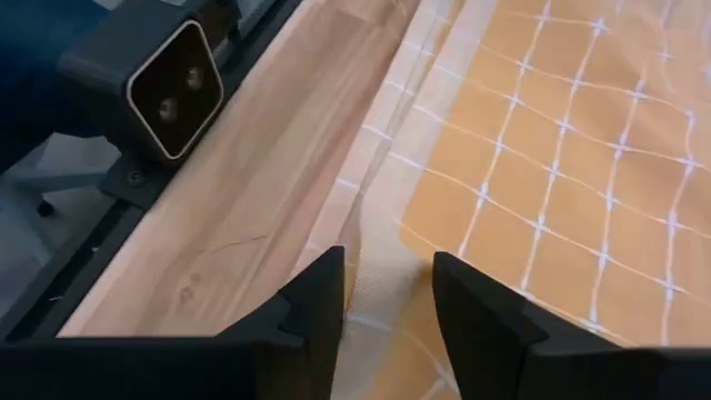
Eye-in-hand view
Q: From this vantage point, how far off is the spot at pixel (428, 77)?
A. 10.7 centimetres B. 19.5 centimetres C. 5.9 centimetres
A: B. 19.5 centimetres
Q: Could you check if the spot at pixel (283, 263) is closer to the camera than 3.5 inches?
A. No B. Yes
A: A. No
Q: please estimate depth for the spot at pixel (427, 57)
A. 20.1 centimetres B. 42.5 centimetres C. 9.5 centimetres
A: A. 20.1 centimetres
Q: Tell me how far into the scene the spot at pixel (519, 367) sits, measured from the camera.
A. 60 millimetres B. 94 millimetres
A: A. 60 millimetres
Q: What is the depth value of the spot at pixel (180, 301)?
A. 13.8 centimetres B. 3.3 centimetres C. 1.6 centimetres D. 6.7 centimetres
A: A. 13.8 centimetres
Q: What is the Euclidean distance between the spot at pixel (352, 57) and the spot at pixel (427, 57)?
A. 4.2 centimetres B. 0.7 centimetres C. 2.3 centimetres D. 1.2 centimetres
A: A. 4.2 centimetres
